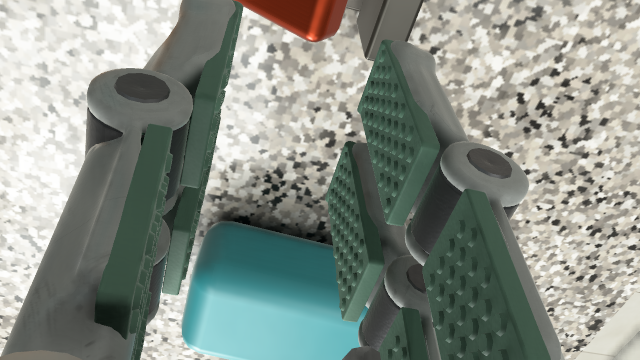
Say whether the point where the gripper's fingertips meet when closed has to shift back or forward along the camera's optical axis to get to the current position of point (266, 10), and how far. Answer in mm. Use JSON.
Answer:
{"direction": "forward", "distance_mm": 19}

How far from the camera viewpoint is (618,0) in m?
0.274

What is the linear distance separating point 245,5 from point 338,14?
0.026 m

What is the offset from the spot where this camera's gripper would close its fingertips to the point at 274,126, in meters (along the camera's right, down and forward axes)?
(-0.017, -0.021, 0.173)

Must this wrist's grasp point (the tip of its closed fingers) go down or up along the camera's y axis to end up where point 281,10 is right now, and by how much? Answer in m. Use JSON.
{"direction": "up", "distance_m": 0.037}

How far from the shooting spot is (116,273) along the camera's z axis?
0.062 meters

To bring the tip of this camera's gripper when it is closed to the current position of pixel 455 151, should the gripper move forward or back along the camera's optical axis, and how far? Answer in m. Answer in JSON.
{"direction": "back", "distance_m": 0.034}

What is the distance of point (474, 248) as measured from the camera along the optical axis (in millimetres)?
87

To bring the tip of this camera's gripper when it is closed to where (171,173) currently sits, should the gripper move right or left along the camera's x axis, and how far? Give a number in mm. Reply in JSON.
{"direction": "left", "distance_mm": 17}

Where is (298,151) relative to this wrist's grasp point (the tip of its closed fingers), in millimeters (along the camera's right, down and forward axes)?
(-5, -8, 184)

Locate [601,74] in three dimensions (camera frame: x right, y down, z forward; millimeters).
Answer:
(145, -54, 298)

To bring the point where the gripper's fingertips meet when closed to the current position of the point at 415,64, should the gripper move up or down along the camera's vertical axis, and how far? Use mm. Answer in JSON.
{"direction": "up", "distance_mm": 18}

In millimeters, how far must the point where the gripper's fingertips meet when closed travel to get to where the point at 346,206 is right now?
20

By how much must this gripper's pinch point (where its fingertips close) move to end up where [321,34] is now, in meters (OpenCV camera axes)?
(0.008, -0.031, 0.015)

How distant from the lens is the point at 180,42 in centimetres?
10.8

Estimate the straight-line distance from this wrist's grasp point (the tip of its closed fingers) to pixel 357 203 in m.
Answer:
0.021

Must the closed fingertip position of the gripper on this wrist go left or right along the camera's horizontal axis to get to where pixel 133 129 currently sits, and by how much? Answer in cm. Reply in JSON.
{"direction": "left", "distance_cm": 1.9}

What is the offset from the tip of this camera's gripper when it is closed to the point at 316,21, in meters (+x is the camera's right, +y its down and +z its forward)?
(0.006, -0.033, 0.013)
